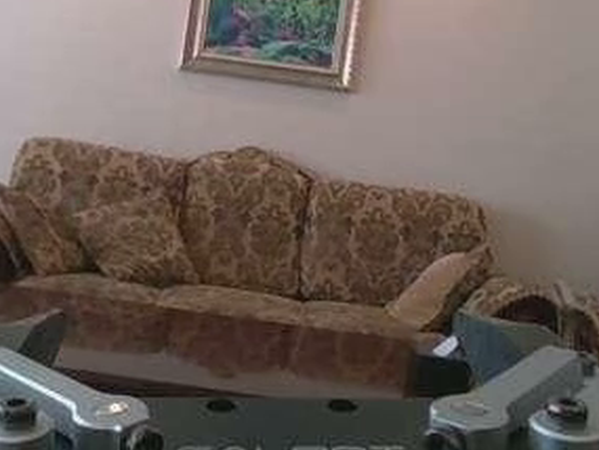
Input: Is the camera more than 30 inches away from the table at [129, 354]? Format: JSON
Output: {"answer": true}
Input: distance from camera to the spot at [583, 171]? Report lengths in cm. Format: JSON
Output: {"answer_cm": 397.9}
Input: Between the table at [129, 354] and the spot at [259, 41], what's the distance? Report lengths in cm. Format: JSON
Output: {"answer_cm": 222.8}
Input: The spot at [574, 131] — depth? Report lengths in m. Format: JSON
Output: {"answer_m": 3.962}
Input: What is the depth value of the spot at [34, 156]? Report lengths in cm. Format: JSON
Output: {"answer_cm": 352.5}
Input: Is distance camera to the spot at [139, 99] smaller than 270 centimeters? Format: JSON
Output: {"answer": false}
